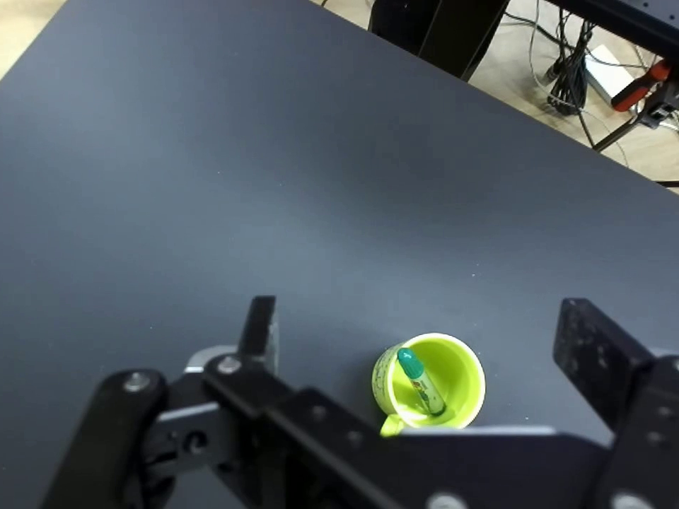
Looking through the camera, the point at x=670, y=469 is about 79 mm away.
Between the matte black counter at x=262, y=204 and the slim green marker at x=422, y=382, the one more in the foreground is the slim green marker.
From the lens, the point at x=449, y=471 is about 80 mm away.
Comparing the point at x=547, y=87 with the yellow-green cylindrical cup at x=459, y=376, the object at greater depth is the point at x=547, y=87.
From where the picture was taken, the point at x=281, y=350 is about 540 mm away.
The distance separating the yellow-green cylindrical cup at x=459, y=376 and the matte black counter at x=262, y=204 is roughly 275 mm.
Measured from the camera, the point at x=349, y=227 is 580 mm away.
